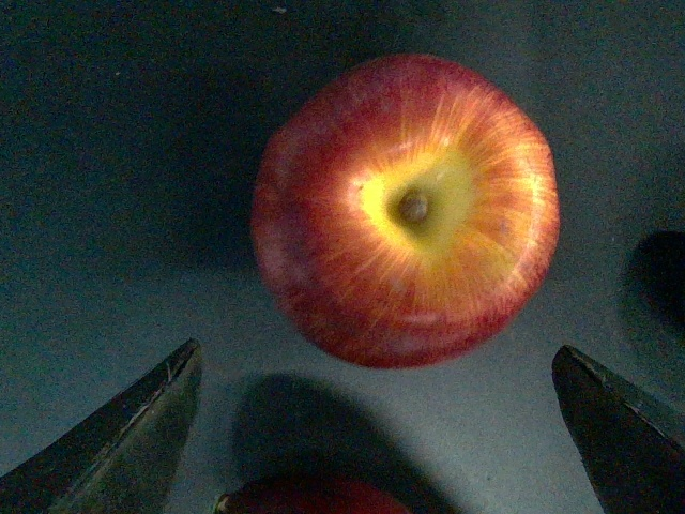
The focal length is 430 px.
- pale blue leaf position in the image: Can't see any pale blue leaf.
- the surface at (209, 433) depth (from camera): 16 cm.
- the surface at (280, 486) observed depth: 13 cm.
